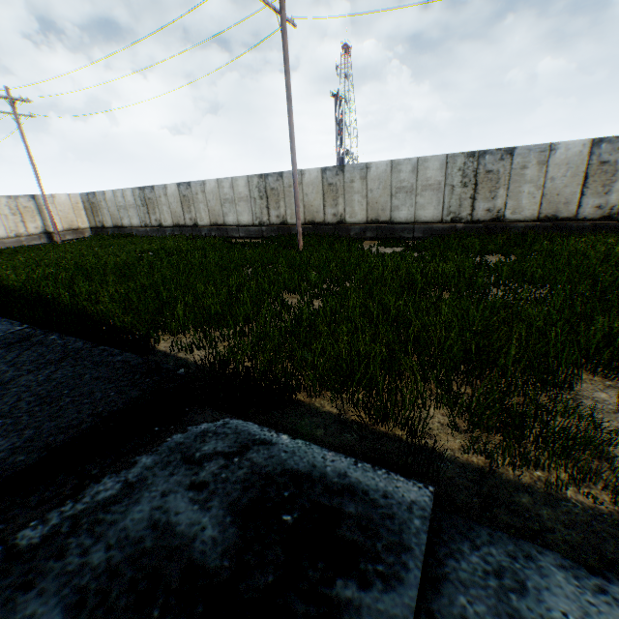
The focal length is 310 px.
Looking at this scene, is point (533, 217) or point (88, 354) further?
point (533, 217)

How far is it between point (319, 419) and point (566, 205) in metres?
14.3

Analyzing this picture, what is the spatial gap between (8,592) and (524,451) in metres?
4.02

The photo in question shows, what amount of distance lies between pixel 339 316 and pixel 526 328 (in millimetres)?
3188

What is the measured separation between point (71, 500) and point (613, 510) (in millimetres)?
4371

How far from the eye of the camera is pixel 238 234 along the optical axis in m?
20.3

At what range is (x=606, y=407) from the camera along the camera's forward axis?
3.70 metres

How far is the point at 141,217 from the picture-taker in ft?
79.1

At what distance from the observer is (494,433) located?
338 cm

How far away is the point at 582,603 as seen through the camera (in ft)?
6.36

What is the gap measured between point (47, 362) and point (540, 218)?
16.4 m

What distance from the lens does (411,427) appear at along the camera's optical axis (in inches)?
134

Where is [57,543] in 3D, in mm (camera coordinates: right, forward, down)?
(-1650, 2027, 1530)

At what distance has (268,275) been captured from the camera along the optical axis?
32.4ft

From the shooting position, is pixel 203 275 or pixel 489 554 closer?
pixel 489 554

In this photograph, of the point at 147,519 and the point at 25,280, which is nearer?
the point at 147,519

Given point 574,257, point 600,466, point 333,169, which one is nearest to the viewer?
point 600,466

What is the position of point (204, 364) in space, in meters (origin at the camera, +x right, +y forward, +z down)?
(-1.69, 5.00, 0.88)

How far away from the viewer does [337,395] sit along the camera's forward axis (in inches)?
162

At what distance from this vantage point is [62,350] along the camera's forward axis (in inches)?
180

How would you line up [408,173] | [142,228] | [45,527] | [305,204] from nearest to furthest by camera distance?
1. [45,527]
2. [408,173]
3. [305,204]
4. [142,228]

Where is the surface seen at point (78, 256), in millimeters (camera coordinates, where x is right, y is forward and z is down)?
(-11255, 15102, -2572)

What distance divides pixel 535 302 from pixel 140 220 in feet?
86.3
